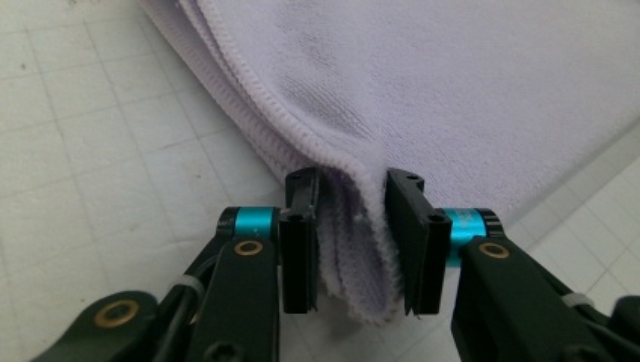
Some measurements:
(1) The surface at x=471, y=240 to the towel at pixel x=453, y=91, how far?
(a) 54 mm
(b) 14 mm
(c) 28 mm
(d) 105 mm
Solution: (d) 105 mm
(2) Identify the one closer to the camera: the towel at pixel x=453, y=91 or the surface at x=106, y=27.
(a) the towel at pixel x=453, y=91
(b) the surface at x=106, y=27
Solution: (b) the surface at x=106, y=27
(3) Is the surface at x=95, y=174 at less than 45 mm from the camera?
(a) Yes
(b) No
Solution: (b) No
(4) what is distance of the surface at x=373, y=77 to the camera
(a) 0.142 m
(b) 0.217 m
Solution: (a) 0.142 m
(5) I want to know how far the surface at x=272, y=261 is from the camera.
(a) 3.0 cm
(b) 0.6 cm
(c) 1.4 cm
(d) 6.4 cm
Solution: (d) 6.4 cm
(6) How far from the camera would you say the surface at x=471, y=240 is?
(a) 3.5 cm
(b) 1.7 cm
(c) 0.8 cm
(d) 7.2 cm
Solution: (d) 7.2 cm
